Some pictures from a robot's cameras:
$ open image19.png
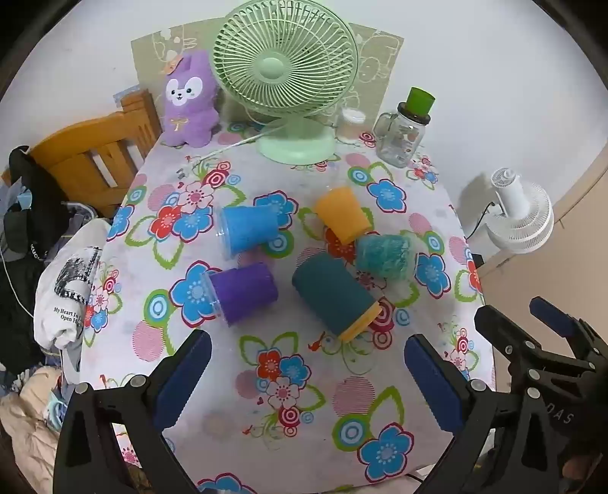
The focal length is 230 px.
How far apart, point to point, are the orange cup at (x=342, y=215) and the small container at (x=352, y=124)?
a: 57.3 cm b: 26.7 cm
b: 26.7 cm
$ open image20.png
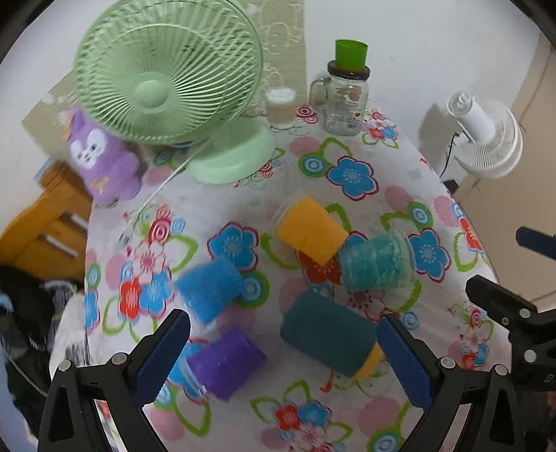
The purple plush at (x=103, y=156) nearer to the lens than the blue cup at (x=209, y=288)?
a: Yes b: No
b: No
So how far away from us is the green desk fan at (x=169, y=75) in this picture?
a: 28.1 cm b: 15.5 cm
b: 15.5 cm
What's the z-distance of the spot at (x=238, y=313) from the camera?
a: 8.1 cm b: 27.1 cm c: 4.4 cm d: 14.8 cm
b: 27.1 cm
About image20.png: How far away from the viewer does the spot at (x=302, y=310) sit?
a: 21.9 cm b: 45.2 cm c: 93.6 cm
a: 21.9 cm
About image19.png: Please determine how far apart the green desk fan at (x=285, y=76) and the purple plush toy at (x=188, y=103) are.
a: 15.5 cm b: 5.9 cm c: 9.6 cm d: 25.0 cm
d: 25.0 cm
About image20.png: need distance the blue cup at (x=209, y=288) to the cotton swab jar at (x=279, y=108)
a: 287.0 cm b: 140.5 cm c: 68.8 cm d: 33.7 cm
d: 33.7 cm
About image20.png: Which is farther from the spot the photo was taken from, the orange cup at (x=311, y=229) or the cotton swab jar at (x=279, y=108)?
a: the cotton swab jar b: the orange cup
a: the cotton swab jar
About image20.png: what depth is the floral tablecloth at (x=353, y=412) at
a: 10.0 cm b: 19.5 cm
b: 19.5 cm
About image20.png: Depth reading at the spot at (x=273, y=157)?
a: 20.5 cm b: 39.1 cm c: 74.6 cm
b: 39.1 cm
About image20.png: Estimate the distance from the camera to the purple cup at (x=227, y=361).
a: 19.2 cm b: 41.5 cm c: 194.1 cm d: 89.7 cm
a: 19.2 cm
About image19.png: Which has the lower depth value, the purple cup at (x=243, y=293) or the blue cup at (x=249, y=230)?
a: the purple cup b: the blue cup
a: the purple cup
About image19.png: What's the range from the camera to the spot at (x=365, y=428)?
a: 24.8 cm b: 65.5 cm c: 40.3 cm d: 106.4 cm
a: 24.8 cm
